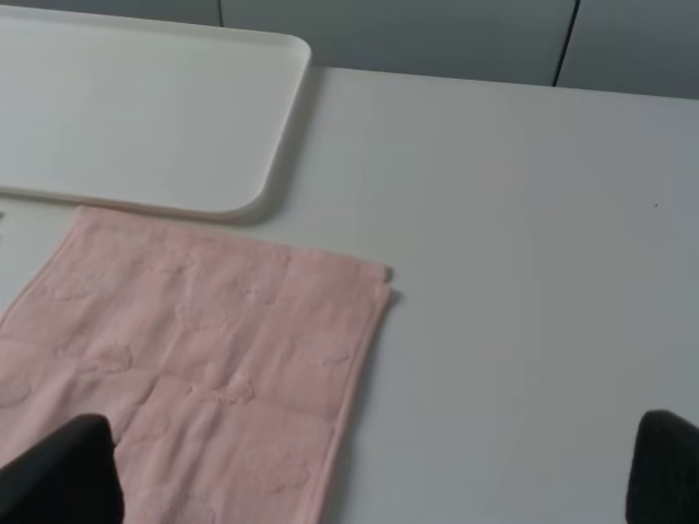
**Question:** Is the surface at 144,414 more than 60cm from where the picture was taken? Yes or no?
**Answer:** no

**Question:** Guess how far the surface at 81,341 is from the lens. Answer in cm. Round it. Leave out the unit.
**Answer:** 42

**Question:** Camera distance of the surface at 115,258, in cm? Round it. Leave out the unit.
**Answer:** 46

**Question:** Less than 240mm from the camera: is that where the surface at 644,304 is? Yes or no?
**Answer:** no

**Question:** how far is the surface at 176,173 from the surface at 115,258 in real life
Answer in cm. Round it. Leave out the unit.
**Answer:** 9

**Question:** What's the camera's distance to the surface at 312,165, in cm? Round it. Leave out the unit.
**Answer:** 53

